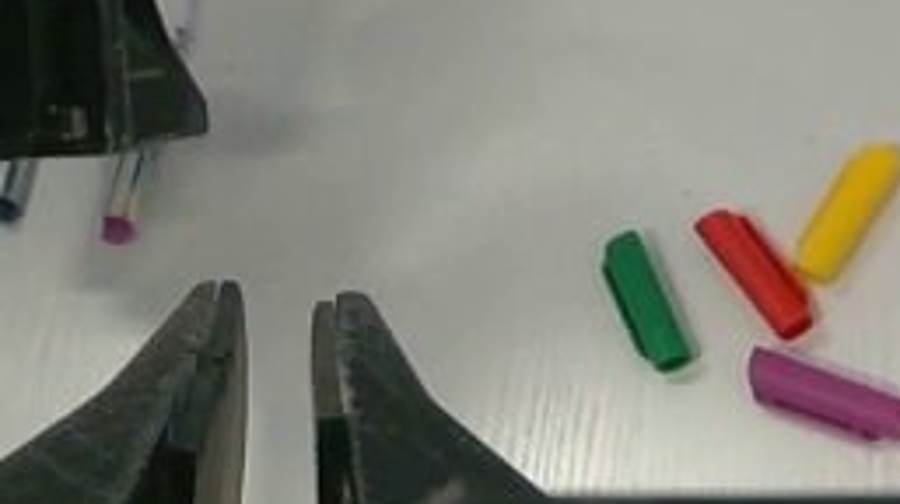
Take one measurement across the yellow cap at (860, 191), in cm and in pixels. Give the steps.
True span: about 4.2 cm
Opposite edges: (807, 273), (889, 147)
Span in the image = sqrt((889 - 807)^2 + (273 - 147)^2) = 150 px
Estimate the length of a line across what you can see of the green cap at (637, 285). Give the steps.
True span: about 4.2 cm
Opposite edges: (617, 240), (676, 370)
Span in the image = sqrt((676 - 617)^2 + (370 - 240)^2) = 143 px
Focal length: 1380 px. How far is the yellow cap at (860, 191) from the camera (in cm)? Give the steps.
Depth = focal length * true span / span in the image = 1380 * 4.2 / 150 = 38.6 cm
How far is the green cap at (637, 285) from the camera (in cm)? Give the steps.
Depth = focal length * true span / span in the image = 1380 * 4.2 / 143 = 40.5 cm
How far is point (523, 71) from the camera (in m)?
0.455
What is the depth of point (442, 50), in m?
0.474
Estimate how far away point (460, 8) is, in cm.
48.0
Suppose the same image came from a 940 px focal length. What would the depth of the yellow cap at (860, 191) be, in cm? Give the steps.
Depth = focal length * true span / span in the image = 940 * 4.2 / 150 = 26.3 cm
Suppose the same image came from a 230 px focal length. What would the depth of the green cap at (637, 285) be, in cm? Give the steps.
Depth = focal length * true span / span in the image = 230 * 4.2 / 143 = 6.8 cm
